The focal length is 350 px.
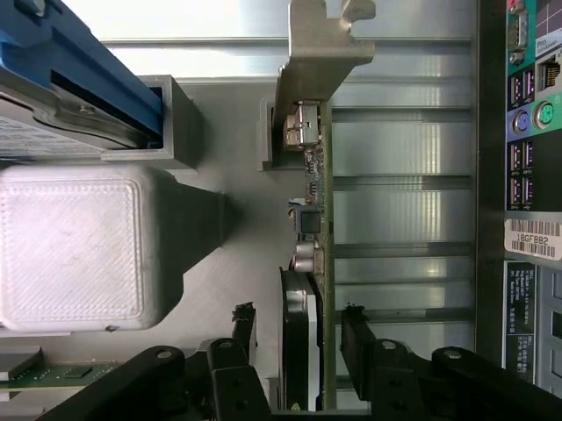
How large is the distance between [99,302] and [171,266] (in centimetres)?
1.3

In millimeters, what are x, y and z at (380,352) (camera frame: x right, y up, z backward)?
(30, -41, -103)

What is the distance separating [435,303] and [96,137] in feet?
0.648

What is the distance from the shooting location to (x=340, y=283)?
8.08 inches

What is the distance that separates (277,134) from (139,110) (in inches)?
2.52

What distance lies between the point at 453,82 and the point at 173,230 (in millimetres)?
197

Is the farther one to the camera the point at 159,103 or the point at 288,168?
the point at 288,168

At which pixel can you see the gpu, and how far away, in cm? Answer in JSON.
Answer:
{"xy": [300, 352], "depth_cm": 12.3}

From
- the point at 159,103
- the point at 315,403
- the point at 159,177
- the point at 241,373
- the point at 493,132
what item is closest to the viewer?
the point at 159,177

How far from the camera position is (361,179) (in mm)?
202

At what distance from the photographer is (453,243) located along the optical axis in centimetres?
20.4

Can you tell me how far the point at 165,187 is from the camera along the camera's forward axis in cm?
6.3

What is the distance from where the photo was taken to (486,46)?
183 millimetres

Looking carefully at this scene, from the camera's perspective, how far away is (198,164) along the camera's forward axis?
196 millimetres

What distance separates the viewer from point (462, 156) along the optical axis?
20.1 cm

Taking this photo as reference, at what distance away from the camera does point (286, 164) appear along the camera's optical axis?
0.194 m

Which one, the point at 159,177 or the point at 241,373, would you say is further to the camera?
the point at 241,373

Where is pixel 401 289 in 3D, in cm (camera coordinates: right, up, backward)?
(7.2, -4.5, -20.5)
